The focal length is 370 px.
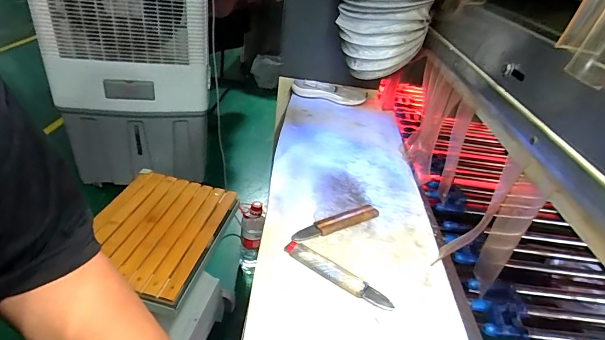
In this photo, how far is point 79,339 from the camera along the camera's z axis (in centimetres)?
32.4

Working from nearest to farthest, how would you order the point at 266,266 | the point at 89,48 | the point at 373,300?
the point at 373,300
the point at 266,266
the point at 89,48

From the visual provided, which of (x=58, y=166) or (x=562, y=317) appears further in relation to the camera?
(x=562, y=317)

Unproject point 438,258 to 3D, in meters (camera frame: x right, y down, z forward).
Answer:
(0.204, 0.134, 0.557)

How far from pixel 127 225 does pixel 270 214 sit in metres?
0.454

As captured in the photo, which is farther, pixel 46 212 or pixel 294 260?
pixel 294 260

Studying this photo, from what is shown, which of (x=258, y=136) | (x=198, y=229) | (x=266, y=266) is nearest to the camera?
(x=266, y=266)

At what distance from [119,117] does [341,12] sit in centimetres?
106.8

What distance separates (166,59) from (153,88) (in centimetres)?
12.6

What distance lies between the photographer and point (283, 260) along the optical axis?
0.535m

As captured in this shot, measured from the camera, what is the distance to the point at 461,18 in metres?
0.772

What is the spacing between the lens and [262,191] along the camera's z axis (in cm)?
190.4

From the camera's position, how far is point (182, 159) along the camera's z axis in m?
1.677

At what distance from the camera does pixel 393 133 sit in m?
0.934

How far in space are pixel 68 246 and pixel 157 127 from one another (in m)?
1.310

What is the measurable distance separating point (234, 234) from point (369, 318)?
1195 millimetres

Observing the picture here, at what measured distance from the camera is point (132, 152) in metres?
1.599

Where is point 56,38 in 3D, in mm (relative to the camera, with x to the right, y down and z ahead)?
(-860, -459, 1297)

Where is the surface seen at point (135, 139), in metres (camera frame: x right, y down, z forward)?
(-0.709, -0.130, 1.575)

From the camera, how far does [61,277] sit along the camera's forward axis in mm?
336

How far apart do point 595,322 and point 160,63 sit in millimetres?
1472

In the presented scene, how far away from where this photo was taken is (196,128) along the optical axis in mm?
1608

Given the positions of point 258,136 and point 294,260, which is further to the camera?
point 258,136
